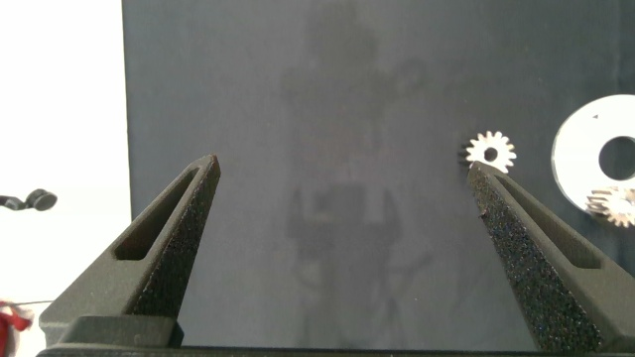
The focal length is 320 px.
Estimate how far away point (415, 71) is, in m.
0.381
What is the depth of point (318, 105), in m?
0.392
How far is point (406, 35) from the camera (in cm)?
38.2
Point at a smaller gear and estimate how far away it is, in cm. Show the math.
Position in the image: (490, 152)
Endpoints: (469, 146), (515, 154)
Size in pixels = sqrt((515 - 469)^2 + (154 - 146)^2) = 47 px
Physical size ≈ 4.8 cm
Distance = focal length * physical size / size in pixels = 320 * 4.8 / 47 = 32.7 cm
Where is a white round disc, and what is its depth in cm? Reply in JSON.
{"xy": [602, 120], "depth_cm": 35.6}
